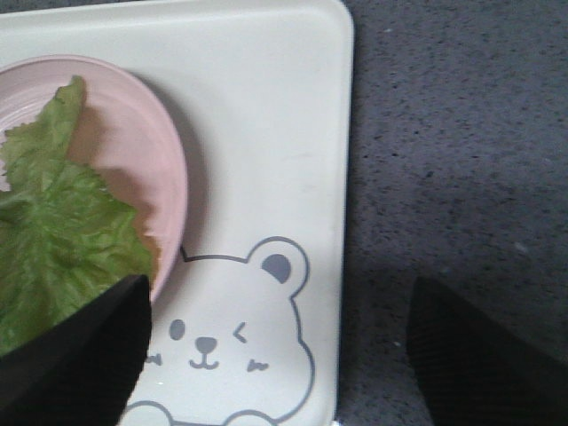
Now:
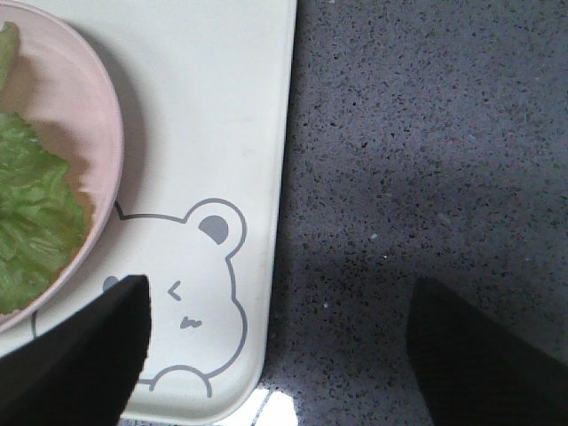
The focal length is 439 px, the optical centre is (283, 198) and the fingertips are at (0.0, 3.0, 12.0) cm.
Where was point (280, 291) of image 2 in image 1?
[347, 331]
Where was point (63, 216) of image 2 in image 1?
[131, 261]
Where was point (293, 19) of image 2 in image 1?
[350, 52]
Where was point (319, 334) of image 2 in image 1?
[391, 375]
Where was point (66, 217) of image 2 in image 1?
[133, 262]
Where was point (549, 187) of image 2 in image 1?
out of view
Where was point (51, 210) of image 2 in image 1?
[119, 256]
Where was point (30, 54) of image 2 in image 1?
[95, 105]
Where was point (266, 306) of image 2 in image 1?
[336, 346]
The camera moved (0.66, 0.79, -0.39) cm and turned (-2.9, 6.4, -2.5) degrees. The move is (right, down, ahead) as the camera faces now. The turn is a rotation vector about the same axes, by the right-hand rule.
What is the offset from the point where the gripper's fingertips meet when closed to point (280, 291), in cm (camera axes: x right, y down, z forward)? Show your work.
In image 1: (347, 331)
Lens distortion: small
With the camera's turn undone = (347, 331) rotated by (2.9, -6.4, 2.5) degrees = (292, 308)
Disparity in y = 308 - 291 = 17 px
Pixels from centre = 308 - 198 = 110 px
Depth = (focal length * move down - pixels from centre * move ahead) / disparity = (439 * 0.79 - 110 * (-0.39)) / 17 = (346.81 - (-42.9)) / 17 = 389.71 / 17 = 22.9 cm
Right of the camera = (x - centre x) * depth / focal length = (280 - 283) * 22.9 / 439 = -0.2 cm
Down from the camera = (y - centre y) * depth / focal length = (291 - 198) * 22.9 / 439 = 4.9 cm
Offset = (right, down, depth) - fingertips = (-0.2, 4.9, 22.9) - (0.0, 3.0, 12.0) = (-0.2, 1.9, 10.9) cm
Would closing now pinch that exact spot? no
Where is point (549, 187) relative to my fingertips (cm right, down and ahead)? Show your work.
In image 1: out of view, so can't triangulate
Depth by eye ≈ 22.2 cm
Right of the camera ≈ 13.3 cm
Down from the camera ≈ -0.5 cm
Offset = (right, down, depth) - fingertips = (13.3, -0.5, 22.2) - (0.0, 3.0, 12.0) = (13.3, -3.5, 10.2) cm
Would closing now pinch that exact spot? no
